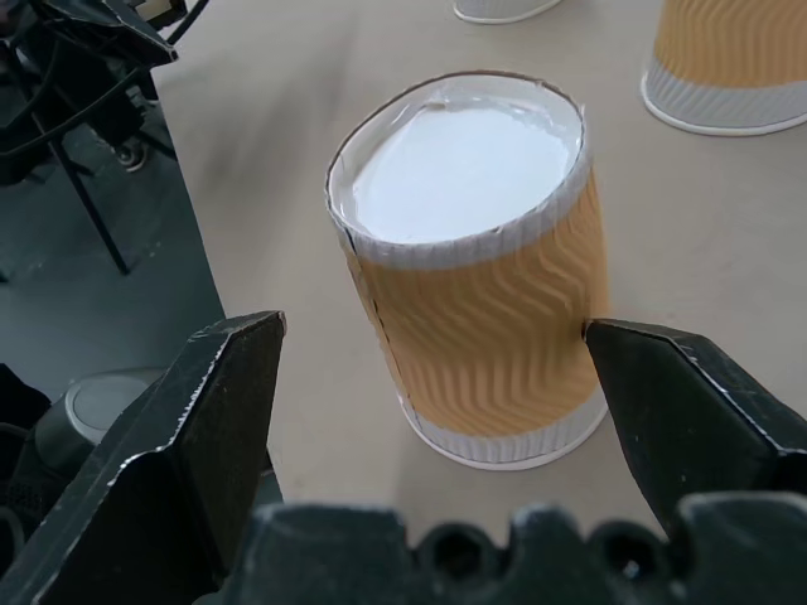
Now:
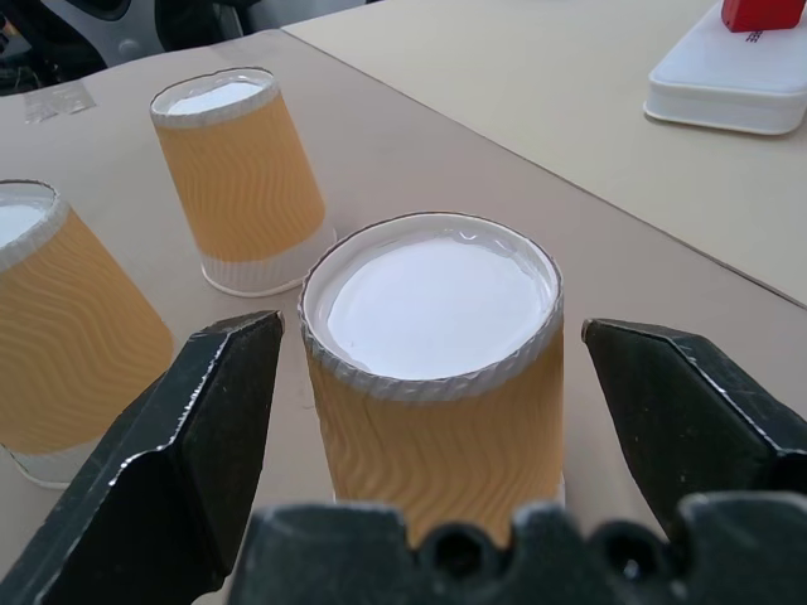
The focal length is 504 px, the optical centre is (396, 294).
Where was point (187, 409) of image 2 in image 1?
on the gripper
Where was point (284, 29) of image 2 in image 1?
out of view
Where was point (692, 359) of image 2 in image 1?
on the gripper
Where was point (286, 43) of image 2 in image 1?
out of view
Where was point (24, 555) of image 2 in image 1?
on the gripper
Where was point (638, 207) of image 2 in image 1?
out of view
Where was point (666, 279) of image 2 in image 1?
out of view
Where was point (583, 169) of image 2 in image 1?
out of view
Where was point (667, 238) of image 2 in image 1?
out of view
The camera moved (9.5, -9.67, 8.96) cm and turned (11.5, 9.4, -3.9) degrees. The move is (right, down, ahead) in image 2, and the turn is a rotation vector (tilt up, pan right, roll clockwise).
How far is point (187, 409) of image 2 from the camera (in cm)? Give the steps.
Match in image 1: it moves with the camera, so can't triangulate
Depth ≈ 6.2 cm
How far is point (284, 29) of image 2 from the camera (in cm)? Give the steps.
Match in image 1: out of view, so can't triangulate
Depth ≈ 64.7 cm
